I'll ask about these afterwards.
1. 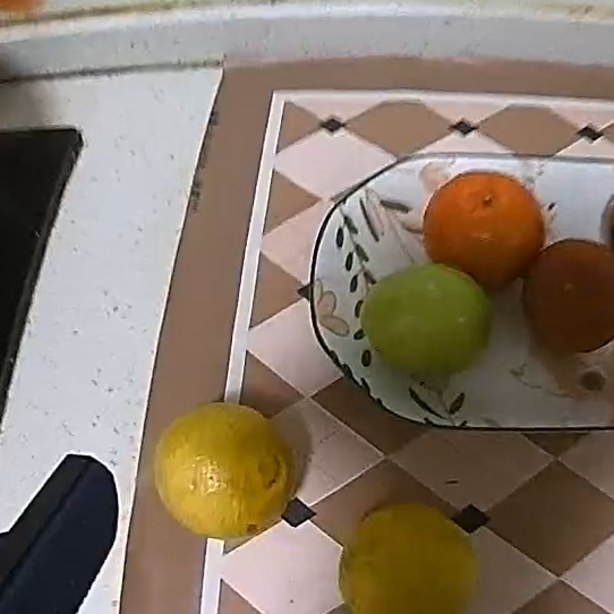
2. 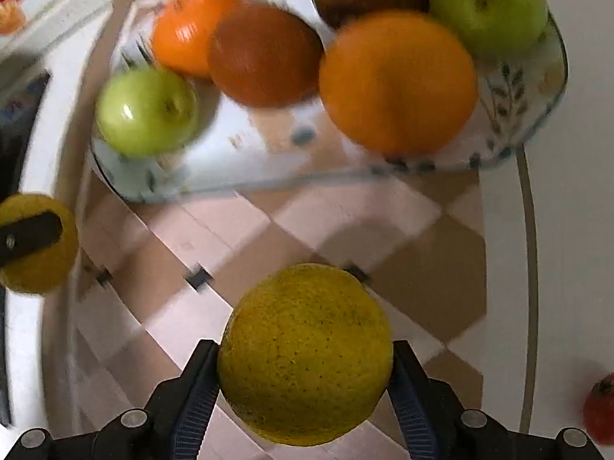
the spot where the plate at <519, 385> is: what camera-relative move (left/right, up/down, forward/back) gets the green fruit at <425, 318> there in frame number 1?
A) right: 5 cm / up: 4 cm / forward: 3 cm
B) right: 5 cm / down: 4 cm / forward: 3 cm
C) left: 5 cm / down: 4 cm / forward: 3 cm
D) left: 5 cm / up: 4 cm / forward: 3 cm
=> B)
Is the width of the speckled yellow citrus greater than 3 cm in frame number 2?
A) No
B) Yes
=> B)
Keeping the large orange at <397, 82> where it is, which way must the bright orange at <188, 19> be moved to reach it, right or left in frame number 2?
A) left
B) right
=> B)
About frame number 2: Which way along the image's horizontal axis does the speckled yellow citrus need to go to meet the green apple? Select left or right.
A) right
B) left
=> B)
